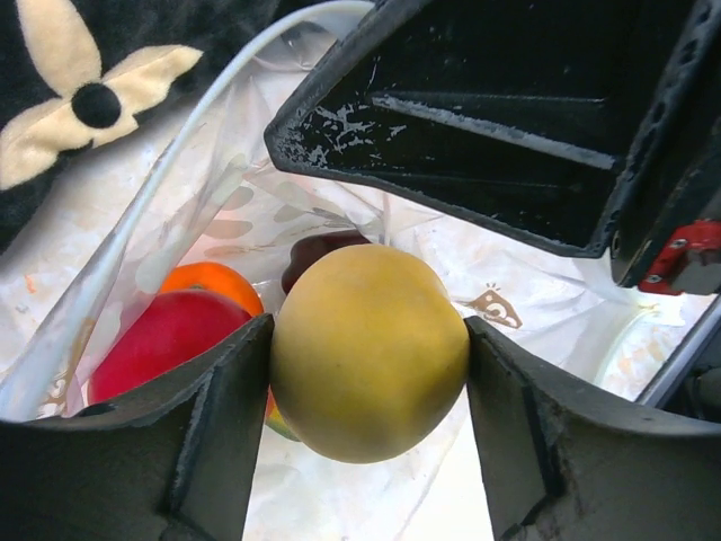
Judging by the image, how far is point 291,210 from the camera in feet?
1.206

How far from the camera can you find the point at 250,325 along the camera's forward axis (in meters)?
0.136

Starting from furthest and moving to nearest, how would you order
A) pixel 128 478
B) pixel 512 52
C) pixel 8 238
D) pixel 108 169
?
pixel 108 169
pixel 8 238
pixel 512 52
pixel 128 478

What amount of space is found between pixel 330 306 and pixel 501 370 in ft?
0.154

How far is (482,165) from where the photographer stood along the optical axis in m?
0.104

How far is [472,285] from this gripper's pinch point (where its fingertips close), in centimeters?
23.9

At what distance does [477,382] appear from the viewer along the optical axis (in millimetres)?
127

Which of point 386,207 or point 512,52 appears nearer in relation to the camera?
point 512,52

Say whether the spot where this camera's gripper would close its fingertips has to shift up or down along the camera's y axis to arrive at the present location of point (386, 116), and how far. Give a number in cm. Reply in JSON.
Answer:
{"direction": "up", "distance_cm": 5.7}

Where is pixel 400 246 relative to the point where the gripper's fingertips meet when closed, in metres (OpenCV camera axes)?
(0.028, -0.040, 0.221)

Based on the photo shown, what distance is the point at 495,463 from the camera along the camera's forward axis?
10.9 centimetres

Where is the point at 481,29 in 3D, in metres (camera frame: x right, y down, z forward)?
(0.023, -0.048, 0.087)

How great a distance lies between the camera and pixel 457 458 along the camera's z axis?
12.37 inches

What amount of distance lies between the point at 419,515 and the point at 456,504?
28mm

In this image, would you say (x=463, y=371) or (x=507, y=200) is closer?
(x=507, y=200)

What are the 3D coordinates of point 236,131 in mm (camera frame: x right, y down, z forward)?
(-113, -121, 380)

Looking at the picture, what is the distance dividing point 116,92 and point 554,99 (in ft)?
1.022

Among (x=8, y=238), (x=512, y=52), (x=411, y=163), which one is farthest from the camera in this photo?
(x=8, y=238)

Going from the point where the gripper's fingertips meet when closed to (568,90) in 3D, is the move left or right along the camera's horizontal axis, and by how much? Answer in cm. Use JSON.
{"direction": "right", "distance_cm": 3.9}

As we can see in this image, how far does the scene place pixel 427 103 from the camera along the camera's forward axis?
10.1cm

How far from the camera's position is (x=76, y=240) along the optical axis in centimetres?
31.8

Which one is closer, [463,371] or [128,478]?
[128,478]

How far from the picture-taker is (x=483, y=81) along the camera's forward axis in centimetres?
9.3

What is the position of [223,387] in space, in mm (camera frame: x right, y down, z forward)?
(-32, 26, 97)

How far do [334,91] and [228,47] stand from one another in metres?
0.285

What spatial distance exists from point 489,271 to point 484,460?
27.6 cm

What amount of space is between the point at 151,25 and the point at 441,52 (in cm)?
27.7
